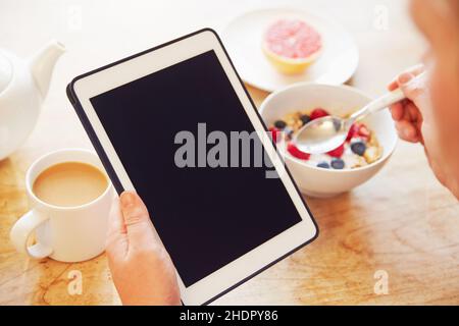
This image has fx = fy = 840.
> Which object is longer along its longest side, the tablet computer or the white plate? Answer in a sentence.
The tablet computer is the bigger object.
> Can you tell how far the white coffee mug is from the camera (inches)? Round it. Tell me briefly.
Approximately 32 inches.
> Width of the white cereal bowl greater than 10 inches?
No
